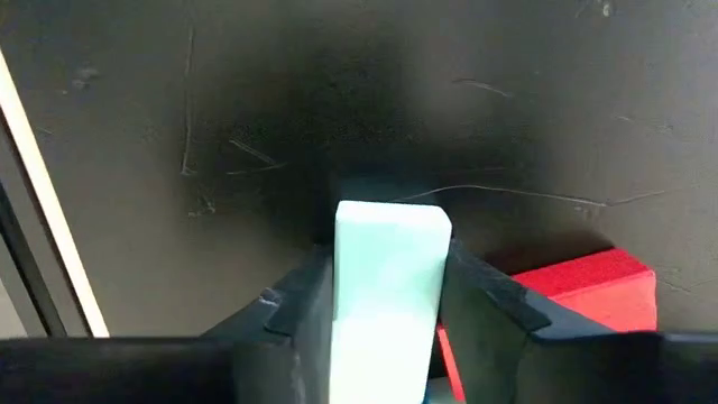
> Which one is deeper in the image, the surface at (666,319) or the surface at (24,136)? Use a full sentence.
Comparing the surface at (666,319) and the surface at (24,136), the more distant object is the surface at (666,319).
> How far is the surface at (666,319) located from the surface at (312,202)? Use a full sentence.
The Euclidean distance from the surface at (666,319) to the surface at (312,202) measures 12.2 centimetres.
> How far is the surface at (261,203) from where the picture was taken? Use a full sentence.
The depth of the surface at (261,203) is 10.1 centimetres.
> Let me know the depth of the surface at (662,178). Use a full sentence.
The surface at (662,178) sits 10.2 centimetres from the camera.
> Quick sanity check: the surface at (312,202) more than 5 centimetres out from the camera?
Yes
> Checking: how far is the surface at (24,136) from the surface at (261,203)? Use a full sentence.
The 3D distance between the surface at (24,136) and the surface at (261,203) comes to 6.2 centimetres.
